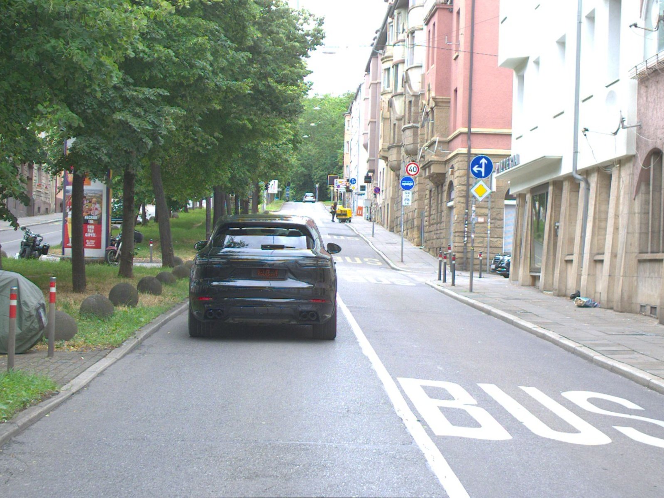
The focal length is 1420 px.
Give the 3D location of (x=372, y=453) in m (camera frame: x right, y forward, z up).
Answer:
(0.27, 9.58, -1.37)

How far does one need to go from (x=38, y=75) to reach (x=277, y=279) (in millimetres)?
3871

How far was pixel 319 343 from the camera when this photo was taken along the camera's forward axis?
60.7 feet

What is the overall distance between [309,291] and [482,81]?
130ft

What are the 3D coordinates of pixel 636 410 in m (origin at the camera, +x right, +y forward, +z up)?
(2.82, 13.21, -1.49)

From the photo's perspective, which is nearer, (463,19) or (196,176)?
(196,176)

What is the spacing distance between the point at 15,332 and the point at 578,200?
66.6 ft

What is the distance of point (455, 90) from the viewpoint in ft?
200

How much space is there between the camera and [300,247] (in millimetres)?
18103

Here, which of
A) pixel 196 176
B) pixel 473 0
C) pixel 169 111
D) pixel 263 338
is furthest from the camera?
pixel 473 0

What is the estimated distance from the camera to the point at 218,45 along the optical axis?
23.6 meters

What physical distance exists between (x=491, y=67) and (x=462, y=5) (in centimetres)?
569

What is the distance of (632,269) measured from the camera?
27.3 meters

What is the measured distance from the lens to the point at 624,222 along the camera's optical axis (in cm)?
2845

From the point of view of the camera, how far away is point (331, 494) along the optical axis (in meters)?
8.11

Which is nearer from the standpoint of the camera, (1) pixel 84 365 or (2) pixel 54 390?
(2) pixel 54 390

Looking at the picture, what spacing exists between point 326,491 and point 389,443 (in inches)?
74.8

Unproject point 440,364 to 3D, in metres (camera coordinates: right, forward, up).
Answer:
(1.25, 16.47, -1.32)

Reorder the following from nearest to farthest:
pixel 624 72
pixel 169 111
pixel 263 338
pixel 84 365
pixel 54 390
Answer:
pixel 54 390 → pixel 84 365 → pixel 263 338 → pixel 169 111 → pixel 624 72

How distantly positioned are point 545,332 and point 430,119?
53.3 meters

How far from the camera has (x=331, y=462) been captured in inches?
362

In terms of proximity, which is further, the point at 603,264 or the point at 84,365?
the point at 603,264

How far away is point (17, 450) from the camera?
9.56m
